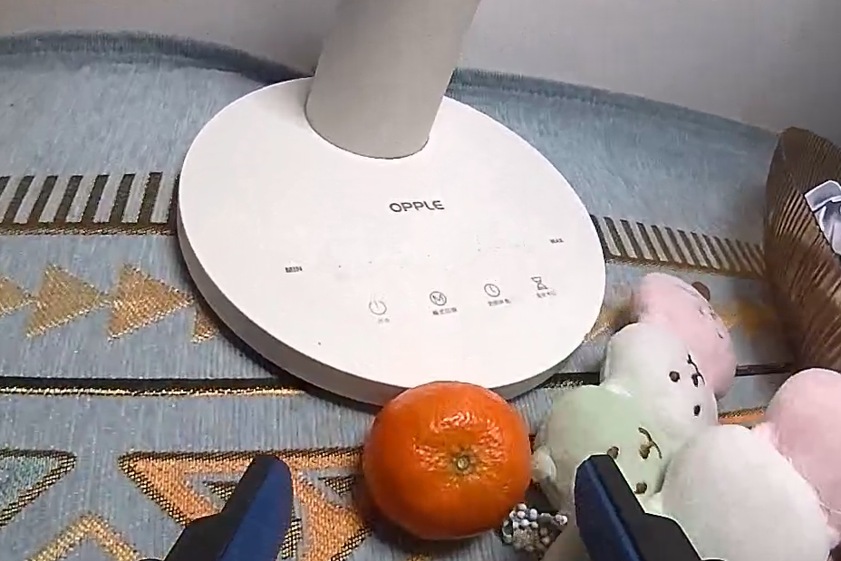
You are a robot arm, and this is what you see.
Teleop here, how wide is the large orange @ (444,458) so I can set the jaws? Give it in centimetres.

3.9 cm

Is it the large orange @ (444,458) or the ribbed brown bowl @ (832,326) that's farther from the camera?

The ribbed brown bowl

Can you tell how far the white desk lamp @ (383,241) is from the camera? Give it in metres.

0.175 m

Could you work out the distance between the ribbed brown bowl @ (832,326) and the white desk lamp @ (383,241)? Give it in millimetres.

174 mm

